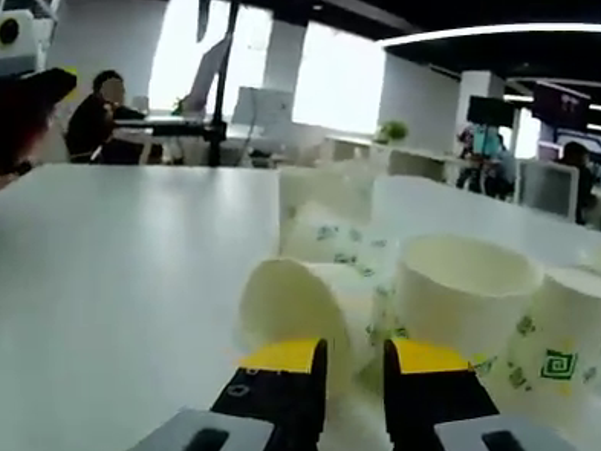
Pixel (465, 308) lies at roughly 0.11 meters from the camera.
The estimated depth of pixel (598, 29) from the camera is 1.77 meters.
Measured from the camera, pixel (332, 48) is 4.84 meters away.
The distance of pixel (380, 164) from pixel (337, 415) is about 4.00 meters.
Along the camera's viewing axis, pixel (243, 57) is 4.41 meters out.
